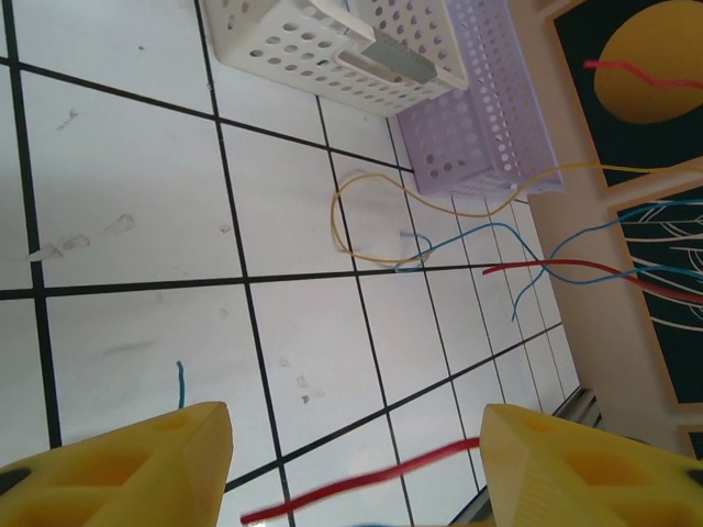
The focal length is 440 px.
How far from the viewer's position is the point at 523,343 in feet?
1.772

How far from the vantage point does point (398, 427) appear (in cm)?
31.3

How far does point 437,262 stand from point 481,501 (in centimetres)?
21.2

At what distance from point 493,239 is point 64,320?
486 mm

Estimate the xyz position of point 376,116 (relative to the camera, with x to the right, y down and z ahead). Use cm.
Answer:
(2.5, -14.0, 40.6)

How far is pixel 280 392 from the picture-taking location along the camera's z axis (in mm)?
243

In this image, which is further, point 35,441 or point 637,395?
point 637,395

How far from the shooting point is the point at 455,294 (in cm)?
43.4

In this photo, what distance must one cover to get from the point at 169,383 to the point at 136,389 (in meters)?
0.015

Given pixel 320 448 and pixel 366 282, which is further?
pixel 366 282

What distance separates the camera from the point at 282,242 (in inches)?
10.81

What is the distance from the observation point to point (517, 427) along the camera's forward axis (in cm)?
7.8

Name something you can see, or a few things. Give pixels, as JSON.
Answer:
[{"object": "red cable", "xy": [363, 483]}, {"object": "yellow cable", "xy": [334, 215]}]

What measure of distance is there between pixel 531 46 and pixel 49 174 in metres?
0.816

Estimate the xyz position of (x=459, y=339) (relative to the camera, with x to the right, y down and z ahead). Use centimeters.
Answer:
(10.6, 7.1, 41.6)

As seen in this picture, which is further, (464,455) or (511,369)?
(511,369)

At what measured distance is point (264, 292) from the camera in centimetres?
25.4

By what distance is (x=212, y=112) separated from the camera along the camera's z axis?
0.259m
